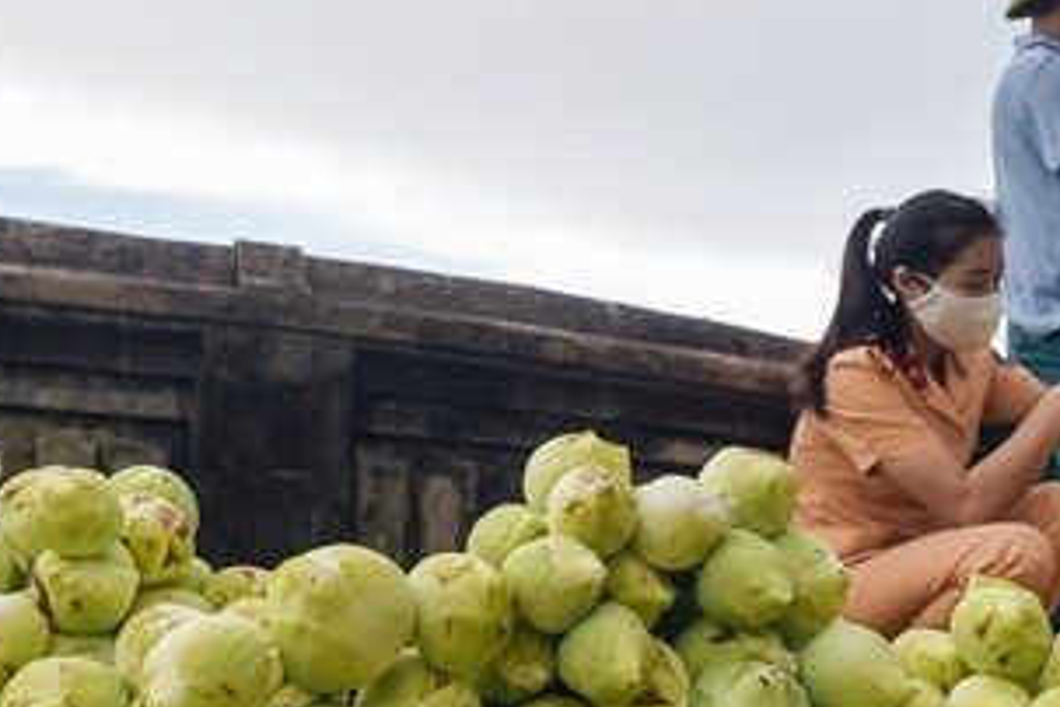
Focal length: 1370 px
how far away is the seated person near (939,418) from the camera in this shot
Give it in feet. 9.0 feet.
